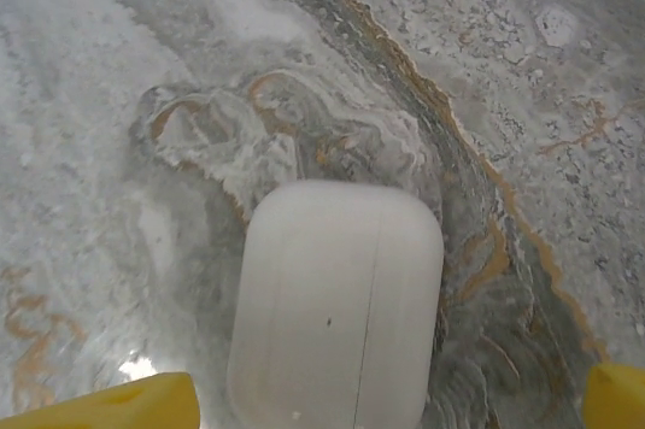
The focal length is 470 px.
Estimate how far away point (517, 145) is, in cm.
11.9
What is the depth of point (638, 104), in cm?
11.9
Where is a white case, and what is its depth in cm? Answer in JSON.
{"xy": [341, 269], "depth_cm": 10.0}
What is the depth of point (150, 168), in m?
0.120
